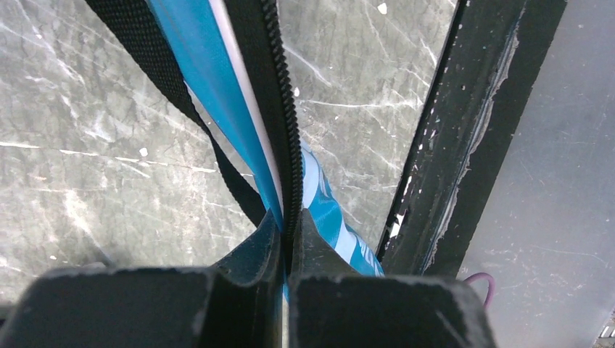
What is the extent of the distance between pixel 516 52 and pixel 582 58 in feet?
0.309

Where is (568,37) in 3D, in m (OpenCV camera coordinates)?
(0.280, -0.149, 0.332)

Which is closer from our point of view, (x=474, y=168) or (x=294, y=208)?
(x=294, y=208)

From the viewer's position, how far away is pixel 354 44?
0.282 m

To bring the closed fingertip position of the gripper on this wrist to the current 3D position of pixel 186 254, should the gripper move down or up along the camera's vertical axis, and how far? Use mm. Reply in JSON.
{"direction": "down", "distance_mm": 60}

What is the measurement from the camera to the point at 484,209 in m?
0.386

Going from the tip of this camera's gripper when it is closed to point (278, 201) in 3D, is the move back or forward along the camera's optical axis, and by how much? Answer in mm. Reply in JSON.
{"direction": "back", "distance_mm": 39}

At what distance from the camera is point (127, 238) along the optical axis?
0.948 feet

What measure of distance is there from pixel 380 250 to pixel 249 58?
0.329m

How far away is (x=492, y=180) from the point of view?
1.218ft

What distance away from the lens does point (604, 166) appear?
0.417 m

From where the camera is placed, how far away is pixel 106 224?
0.279 meters

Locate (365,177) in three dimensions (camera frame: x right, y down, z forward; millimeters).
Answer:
(63, 2, 332)

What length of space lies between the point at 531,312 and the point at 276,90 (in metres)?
0.586

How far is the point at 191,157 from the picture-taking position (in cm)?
27.9

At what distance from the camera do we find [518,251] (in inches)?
16.88

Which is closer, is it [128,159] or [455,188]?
[128,159]

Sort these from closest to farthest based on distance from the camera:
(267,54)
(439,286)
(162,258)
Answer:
(439,286) < (267,54) < (162,258)

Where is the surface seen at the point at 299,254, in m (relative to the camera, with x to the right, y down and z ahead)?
(-0.002, 0.022, 0.089)

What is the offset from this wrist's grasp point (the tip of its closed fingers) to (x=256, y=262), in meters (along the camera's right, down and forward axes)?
(-0.007, 0.005, -0.067)

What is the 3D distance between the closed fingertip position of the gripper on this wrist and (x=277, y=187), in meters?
0.044

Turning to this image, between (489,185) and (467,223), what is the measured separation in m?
0.054

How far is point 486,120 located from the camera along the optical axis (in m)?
0.340

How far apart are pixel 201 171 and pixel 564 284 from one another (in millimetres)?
563

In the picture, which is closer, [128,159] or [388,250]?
[128,159]

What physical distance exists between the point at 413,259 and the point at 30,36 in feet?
1.382

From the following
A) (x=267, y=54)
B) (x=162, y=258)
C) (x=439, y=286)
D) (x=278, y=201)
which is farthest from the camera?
(x=162, y=258)
